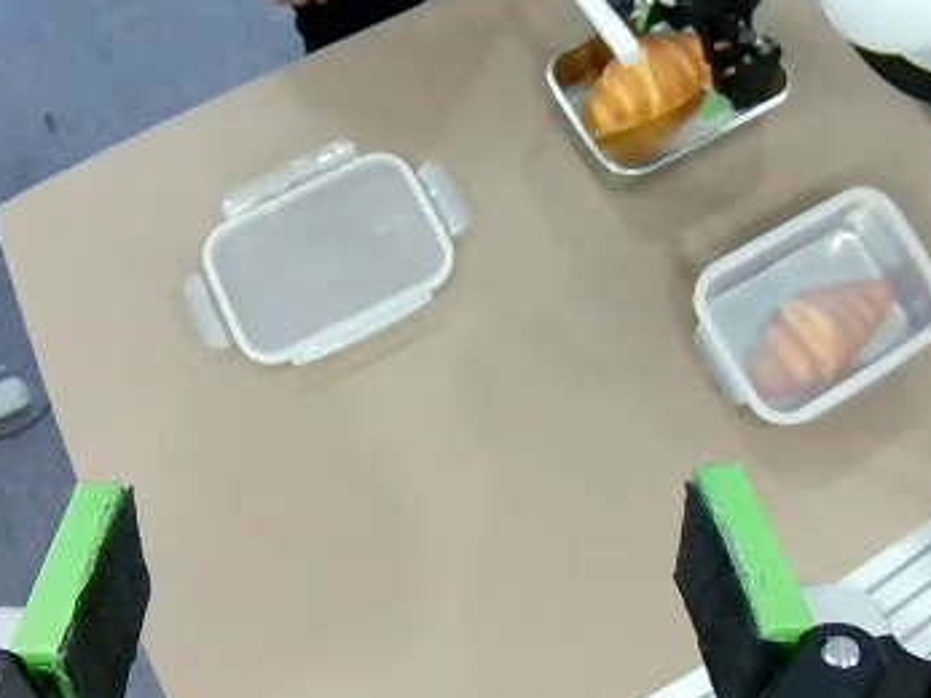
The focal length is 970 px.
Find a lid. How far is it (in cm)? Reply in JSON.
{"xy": [334, 248], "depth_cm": 78.2}
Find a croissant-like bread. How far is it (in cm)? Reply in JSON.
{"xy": [816, 336], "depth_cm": 69.0}
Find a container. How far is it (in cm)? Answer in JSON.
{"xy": [851, 240], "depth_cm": 75.1}
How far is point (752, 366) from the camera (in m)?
0.722
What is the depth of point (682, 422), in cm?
71.8
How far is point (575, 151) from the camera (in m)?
0.804
